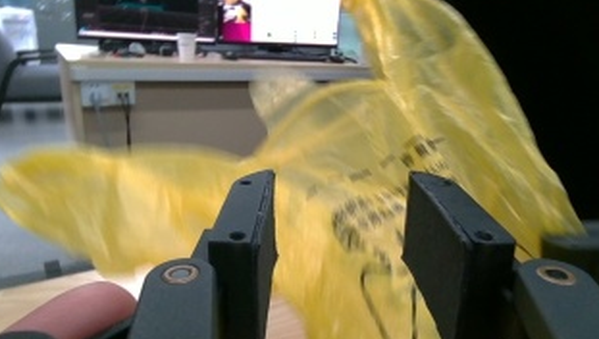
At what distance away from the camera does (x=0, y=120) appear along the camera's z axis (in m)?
3.27

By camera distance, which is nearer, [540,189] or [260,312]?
[260,312]

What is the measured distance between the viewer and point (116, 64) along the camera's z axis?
1.40m

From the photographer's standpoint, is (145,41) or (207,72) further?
(145,41)

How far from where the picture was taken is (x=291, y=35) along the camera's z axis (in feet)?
6.71

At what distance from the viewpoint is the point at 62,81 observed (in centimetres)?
155.6

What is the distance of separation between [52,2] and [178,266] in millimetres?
4737

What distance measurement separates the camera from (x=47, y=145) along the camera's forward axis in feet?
9.14

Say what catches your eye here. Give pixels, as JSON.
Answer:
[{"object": "yellow bag", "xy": [397, 189]}]

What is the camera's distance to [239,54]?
74.31 inches

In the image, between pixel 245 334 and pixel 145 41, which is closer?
pixel 245 334

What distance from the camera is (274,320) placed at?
387mm

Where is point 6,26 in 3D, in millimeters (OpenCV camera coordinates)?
(-2642, -1297, 3789)

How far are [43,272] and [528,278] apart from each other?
5.749 feet

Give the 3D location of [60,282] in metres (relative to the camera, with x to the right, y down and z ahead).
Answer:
(-0.240, 0.114, 0.416)

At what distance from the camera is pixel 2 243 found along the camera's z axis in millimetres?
1639

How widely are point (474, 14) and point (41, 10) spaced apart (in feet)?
13.26

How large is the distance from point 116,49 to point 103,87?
294 millimetres
